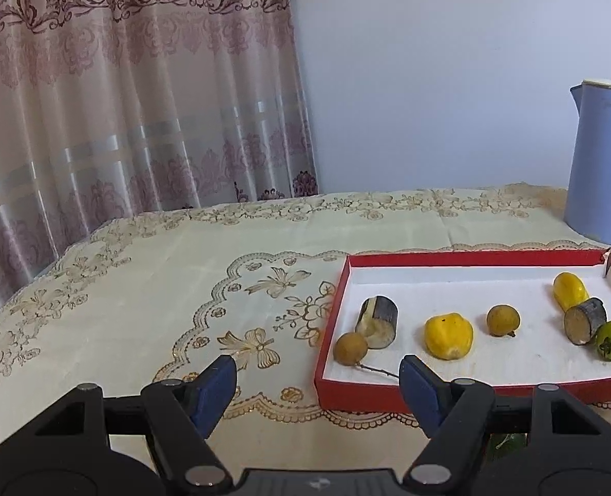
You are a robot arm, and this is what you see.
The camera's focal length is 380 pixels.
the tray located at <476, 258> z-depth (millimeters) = 386
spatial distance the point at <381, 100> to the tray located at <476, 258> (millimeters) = 993
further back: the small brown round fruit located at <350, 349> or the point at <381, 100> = point at <381, 100>
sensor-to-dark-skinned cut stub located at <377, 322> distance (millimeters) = 312
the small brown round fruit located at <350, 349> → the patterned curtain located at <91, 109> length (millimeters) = 870
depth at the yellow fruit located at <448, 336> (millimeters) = 290
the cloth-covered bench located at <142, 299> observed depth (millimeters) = 460
